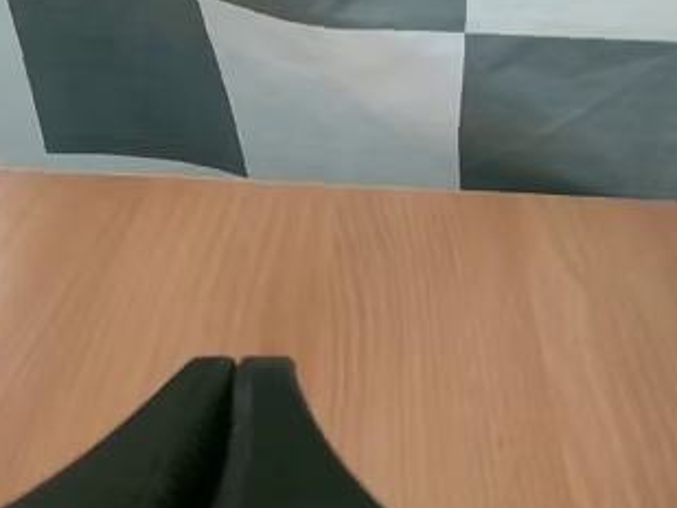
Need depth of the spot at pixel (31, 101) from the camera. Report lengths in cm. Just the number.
49.4
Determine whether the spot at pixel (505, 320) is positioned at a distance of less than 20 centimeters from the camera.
No
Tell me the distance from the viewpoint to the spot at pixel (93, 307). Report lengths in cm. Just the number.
36.6
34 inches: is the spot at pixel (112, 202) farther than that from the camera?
No
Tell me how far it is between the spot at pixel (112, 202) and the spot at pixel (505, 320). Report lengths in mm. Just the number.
209
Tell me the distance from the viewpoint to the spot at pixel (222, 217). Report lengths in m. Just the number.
0.428
